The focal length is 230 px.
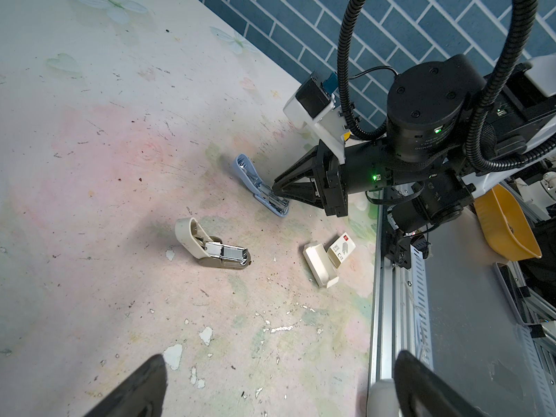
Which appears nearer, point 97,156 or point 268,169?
point 97,156

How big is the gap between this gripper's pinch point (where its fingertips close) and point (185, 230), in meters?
0.17

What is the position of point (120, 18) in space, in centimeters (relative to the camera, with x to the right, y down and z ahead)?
(-26.9, -30.3, 42.9)

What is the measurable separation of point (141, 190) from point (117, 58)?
22.9cm

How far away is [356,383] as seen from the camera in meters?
0.29

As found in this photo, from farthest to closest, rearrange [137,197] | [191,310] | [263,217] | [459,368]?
[459,368]
[263,217]
[137,197]
[191,310]

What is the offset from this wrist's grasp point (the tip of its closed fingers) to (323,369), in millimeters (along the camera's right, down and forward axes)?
(58, 133, 194)

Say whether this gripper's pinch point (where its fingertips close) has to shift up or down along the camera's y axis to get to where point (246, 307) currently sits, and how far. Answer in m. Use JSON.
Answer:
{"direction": "down", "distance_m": 0.056}

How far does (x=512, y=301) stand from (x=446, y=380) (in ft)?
1.29

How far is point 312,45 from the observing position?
24.65 inches

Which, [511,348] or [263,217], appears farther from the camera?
[511,348]

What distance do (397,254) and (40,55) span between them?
61.9 centimetres

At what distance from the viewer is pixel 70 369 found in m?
0.19

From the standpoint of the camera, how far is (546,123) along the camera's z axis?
219 millimetres

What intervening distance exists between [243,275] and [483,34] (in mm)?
669

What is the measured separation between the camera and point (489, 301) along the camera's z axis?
0.55 metres

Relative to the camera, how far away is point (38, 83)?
0.989 ft

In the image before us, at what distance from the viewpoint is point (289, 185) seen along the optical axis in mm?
327

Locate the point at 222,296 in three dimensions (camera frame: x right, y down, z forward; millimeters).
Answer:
(-65, 99, 272)

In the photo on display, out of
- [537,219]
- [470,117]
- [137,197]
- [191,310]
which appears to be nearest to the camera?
[470,117]

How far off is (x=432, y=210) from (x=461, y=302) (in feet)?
0.78

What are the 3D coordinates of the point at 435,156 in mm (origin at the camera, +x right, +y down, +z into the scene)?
(149, -45, 225)

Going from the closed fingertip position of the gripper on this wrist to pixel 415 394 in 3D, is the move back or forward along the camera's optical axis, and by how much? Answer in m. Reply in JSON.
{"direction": "back", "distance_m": 0.018}

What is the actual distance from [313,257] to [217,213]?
0.15 meters

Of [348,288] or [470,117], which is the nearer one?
[470,117]

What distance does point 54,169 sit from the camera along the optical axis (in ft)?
0.85

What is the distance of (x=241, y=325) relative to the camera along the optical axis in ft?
0.87
